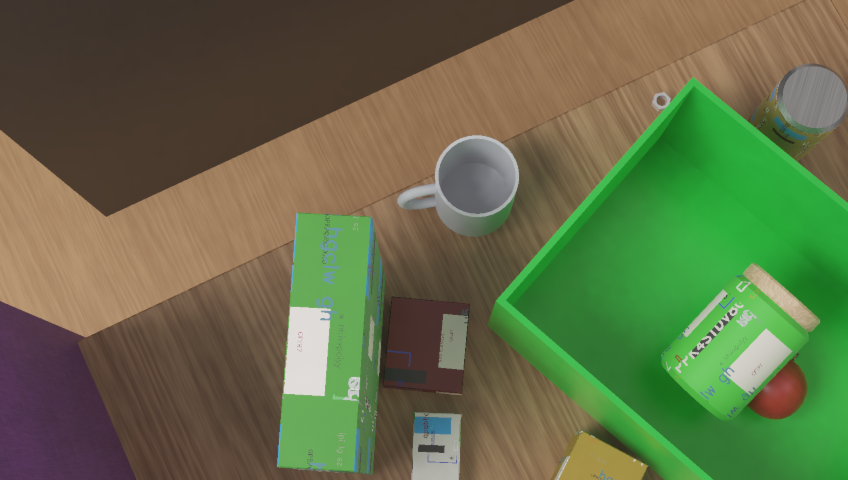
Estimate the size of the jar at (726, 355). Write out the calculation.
True size: about 12.2 cm
Edges: (690, 394), (787, 291)
Size in the image = sqrt((787 - 690)^2 + (394 - 291)^2) = 141 px
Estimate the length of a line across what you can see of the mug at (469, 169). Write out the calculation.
True size: about 9.5 cm
Edges: (445, 224), (485, 137)
Size in the image = sqrt((485 - 445)^2 + (224 - 137)^2) = 96 px
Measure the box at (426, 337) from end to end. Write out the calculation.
True size: about 8.7 cm
Edges: (422, 391), (430, 300)
Size in the image = sqrt((430 - 422)^2 + (391 - 300)^2) = 91 px
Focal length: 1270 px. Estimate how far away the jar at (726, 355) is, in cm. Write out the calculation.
Distance from the camera = focal length * true size / size in the image = 1270 * 12.2 / 141 = 109.9 cm
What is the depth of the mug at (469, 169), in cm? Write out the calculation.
Distance from the camera = focal length * true size / size in the image = 1270 * 9.5 / 96 = 125.7 cm
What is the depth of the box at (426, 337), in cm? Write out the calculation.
Distance from the camera = focal length * true size / size in the image = 1270 * 8.7 / 91 = 121.4 cm
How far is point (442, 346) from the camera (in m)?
1.201
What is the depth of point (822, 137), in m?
1.166
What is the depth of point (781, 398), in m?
1.154
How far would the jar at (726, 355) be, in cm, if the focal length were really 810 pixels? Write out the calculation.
Distance from the camera = focal length * true size / size in the image = 810 * 12.2 / 141 = 70.1 cm
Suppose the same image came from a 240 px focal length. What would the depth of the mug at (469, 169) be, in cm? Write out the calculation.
Distance from the camera = focal length * true size / size in the image = 240 * 9.5 / 96 = 23.8 cm
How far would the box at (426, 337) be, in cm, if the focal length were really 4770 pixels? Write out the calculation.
Distance from the camera = focal length * true size / size in the image = 4770 * 8.7 / 91 = 456.0 cm
